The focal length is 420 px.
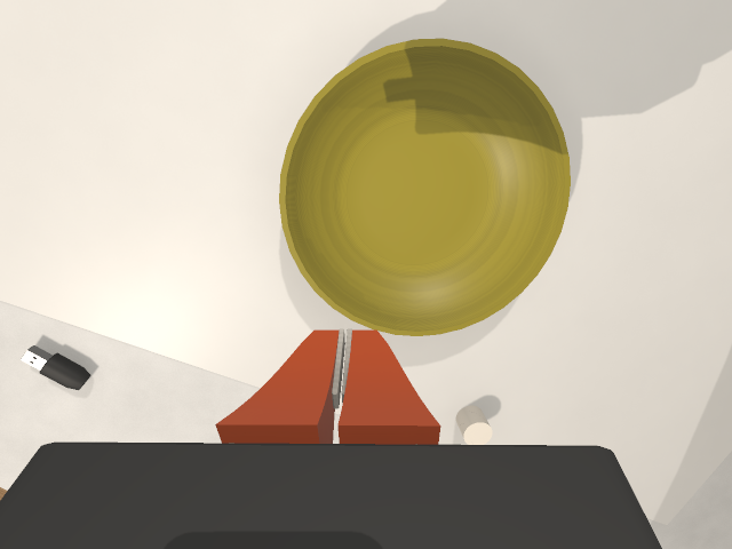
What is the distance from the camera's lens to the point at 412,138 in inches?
8.76

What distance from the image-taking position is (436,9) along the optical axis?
0.207 m

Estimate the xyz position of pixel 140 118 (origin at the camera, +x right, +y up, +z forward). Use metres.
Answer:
(-0.114, 0.078, 0.212)

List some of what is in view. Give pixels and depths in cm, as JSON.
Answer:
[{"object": "cap", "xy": [474, 426], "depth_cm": 27.1}, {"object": "bowl", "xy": [424, 187], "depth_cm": 23.1}, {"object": "plug", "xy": [56, 367], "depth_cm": 24.1}]

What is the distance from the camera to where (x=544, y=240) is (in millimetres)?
223

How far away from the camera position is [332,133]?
0.683 ft

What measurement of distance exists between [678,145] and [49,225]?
353 mm

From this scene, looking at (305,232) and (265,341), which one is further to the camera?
(265,341)

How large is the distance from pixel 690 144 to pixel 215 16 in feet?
0.875

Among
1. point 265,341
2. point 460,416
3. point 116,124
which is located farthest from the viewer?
point 460,416

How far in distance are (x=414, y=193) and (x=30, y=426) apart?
277 millimetres

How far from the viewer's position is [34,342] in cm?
24.7

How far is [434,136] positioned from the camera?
0.223 m

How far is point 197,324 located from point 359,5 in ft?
0.636

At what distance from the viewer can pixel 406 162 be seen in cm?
22.6

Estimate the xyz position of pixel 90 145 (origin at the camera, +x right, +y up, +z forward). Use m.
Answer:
(-0.140, 0.065, 0.214)

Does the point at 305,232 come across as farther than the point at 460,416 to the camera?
No

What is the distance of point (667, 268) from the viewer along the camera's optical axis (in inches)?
10.46
